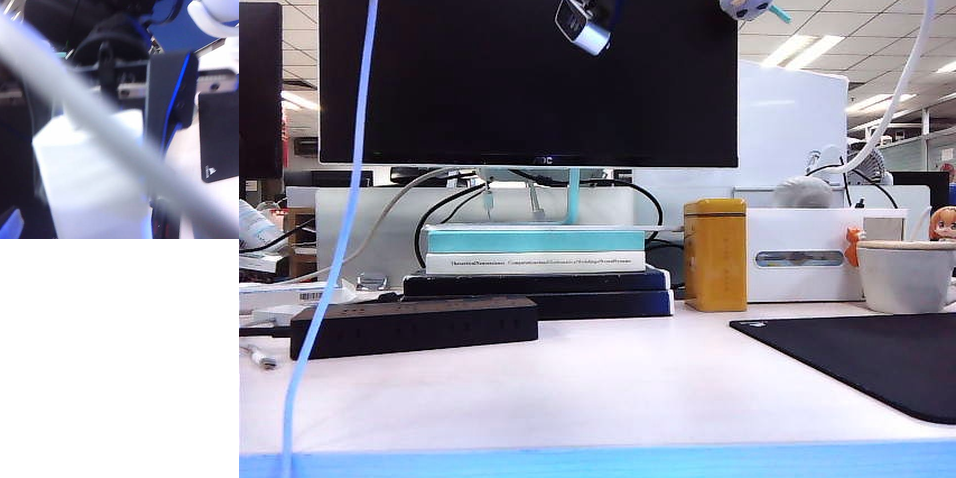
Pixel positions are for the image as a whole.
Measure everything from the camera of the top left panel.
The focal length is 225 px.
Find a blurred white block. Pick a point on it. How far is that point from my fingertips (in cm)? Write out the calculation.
Where the fingertips would meet: pixel (104, 210), depth ≈ 9.5 cm
Blurred white block: pixel (93, 174), depth ≈ 8.8 cm
Ahead = object depth − fingertip depth = 8.8 − 9.5 = -0.7 cm
Right of the fingertips ≈ -0.4 cm
Down from the fingertips ≈ -1.7 cm
Total distance = √(ahead² + right² + down²) = √((-0.7)² + (-0.4)² + (-1.7)²) = 1.9 cm
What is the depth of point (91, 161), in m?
0.09
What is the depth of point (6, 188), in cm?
33.5
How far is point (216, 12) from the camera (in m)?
0.54
